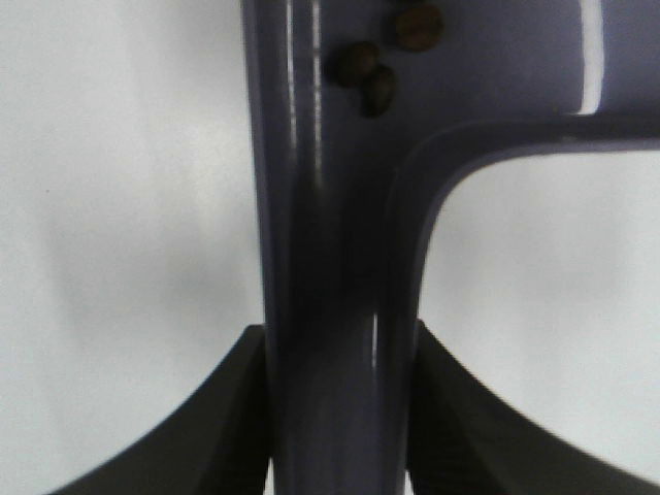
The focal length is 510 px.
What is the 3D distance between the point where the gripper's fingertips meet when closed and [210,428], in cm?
4.8

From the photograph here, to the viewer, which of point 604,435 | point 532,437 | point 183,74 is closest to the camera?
point 532,437

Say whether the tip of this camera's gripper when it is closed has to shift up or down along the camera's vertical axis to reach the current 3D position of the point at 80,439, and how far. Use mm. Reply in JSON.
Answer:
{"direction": "down", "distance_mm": 34}

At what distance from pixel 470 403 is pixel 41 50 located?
128mm

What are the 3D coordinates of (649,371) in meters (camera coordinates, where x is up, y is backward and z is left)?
(-0.048, -0.169, -0.106)

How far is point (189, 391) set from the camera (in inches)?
6.20

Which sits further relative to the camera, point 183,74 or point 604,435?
point 604,435

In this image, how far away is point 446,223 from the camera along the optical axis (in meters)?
0.15

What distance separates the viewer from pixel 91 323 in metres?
0.15

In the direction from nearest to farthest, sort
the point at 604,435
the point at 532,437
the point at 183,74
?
the point at 532,437
the point at 183,74
the point at 604,435

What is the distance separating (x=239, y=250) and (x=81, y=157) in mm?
48

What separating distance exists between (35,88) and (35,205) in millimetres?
31

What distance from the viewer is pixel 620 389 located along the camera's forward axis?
0.17 metres

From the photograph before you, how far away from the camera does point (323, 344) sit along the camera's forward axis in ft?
0.36

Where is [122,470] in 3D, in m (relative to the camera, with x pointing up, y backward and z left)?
(-0.031, -0.065, 0.026)

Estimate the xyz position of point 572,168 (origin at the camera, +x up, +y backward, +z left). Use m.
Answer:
(0.016, -0.147, -0.070)

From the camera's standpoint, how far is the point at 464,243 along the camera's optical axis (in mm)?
149

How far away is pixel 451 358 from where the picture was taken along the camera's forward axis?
0.10 meters

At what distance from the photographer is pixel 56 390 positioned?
0.501ft

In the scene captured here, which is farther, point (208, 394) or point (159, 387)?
point (159, 387)

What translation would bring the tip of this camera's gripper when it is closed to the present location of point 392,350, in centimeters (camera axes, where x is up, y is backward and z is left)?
(0.4, 0.6, -1.5)

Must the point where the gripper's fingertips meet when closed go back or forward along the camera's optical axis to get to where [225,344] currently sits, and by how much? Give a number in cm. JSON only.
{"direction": "forward", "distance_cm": 3.3}

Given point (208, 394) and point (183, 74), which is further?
point (183, 74)

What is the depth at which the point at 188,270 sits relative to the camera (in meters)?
0.15

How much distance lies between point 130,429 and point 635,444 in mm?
168

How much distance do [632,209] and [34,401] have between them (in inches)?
7.32

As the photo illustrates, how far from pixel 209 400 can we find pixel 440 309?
0.09 metres
